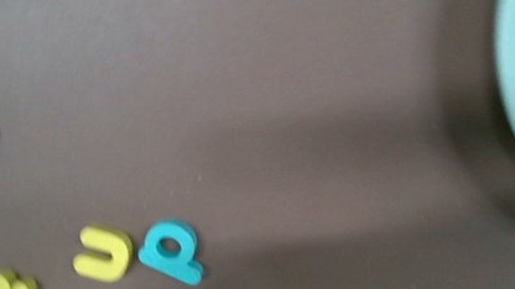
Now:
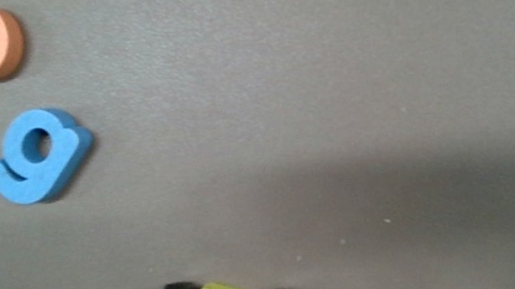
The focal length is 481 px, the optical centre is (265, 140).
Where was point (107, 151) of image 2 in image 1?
[5, 138]
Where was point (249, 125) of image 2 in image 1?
[105, 116]
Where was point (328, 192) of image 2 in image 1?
[161, 159]
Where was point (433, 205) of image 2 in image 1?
[229, 164]
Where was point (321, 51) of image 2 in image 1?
[150, 65]
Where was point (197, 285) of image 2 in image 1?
[78, 227]
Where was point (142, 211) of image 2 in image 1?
[35, 179]
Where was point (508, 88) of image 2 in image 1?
[271, 87]
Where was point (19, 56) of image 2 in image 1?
out of view
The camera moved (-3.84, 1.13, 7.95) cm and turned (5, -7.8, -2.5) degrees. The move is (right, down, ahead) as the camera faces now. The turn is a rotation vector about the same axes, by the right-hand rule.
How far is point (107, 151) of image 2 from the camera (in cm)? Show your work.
Match in image 1: (5, 138)
Lens distortion: small
With the camera's turn undone = (5, 138) rotated by (-5, 7.8, 2.5) degrees = (83, 170)
Disparity in x = 83 - 107 = -24 px
Pixels from centre = 83 - 265 = -182 px
Depth = (focal length · move right - pixels from centre · move ahead) / disparity = (481 · (-3.84) - (-182) · 7.95) / (-24) = (-1847.04 - (-1446.9)) / (-24) = -400.14 / (-24) = 16.7 cm
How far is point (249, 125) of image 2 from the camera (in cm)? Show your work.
Match in image 1: (105, 116)
Lens distortion: small
With the camera's turn undone = (105, 116) rotated by (-5, 7.8, 2.5) degrees = (175, 153)
Disparity in x = 175 - 249 = -74 px
Pixels from centre = 175 - 265 = -90 px
Depth = (focal length · move right - pixels from centre · move ahead) / disparity = (481 · (-3.84) - (-90) · 7.95) / (-74) = (-1847.04 - (-715.5)) / (-74) = -1131.54 / (-74) = 15.3 cm
